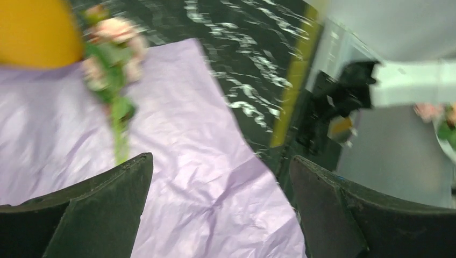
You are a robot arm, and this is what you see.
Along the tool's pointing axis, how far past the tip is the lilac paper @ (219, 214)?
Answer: 5.2 centimetres.
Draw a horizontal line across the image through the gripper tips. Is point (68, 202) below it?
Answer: Yes.
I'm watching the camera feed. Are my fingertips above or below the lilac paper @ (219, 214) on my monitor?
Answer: Above.
